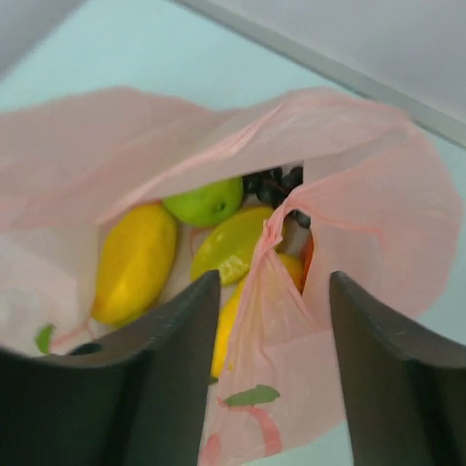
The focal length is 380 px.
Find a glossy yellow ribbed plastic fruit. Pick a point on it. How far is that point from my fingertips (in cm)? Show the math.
Where the fingertips would meet: pixel (269, 274), depth: about 14.9 cm
Glossy yellow ribbed plastic fruit: pixel (138, 254), depth: about 34.0 cm
Ahead = object depth - fingertip depth = 34.0 - 14.9 = 19.1 cm
Right of the fingertips: about -11.9 cm
Down from the fingertips: about 0.4 cm
Straight-line distance = sqrt(ahead^2 + right^2 + down^2) = sqrt(19.1^2 + (-11.9)^2 + 0.4^2) = 22.5 cm
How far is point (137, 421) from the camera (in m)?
0.064
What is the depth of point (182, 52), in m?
0.492
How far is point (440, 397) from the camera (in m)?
0.049
